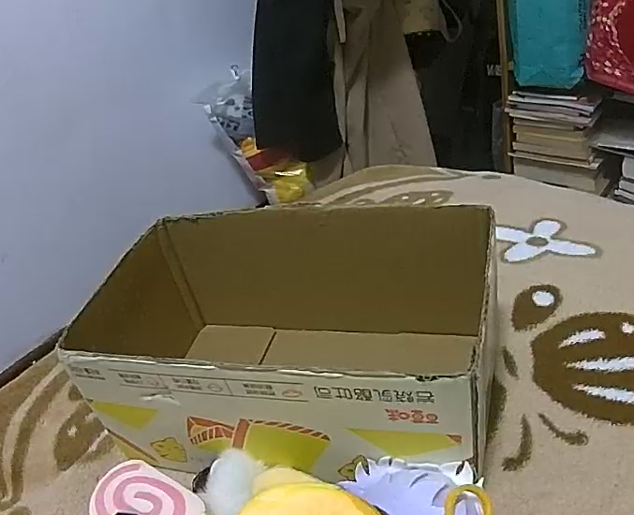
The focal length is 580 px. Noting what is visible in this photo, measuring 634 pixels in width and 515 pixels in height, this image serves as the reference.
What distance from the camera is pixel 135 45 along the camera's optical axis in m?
1.183

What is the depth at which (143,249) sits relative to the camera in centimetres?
40.4

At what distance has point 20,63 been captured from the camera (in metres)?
1.027

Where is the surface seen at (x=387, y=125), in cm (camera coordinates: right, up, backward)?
(15.1, 29.9, -127.6)

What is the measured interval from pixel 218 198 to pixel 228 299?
3.411 feet

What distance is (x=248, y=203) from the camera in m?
1.524

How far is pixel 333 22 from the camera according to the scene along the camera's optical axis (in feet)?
3.748

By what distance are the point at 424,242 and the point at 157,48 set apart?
106.2cm

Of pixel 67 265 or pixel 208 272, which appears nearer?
pixel 208 272

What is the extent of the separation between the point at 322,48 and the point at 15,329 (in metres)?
0.891

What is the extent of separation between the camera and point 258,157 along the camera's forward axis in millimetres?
1323

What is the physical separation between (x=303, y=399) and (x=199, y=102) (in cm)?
115.5

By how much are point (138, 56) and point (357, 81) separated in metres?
0.490

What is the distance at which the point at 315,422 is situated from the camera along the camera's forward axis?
0.926ft

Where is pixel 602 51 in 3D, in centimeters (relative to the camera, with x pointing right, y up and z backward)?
(51.0, 40.5, -93.9)

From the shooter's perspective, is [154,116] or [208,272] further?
[154,116]

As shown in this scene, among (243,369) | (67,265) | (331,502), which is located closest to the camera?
(331,502)

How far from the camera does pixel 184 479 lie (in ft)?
1.160

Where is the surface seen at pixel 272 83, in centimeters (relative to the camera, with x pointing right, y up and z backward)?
(-10.3, 37.5, -120.6)

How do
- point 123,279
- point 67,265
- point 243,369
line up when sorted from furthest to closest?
point 67,265 > point 123,279 > point 243,369

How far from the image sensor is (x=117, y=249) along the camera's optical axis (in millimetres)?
1306

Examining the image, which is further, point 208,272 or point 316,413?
point 208,272

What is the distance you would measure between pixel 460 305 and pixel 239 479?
19.1 centimetres
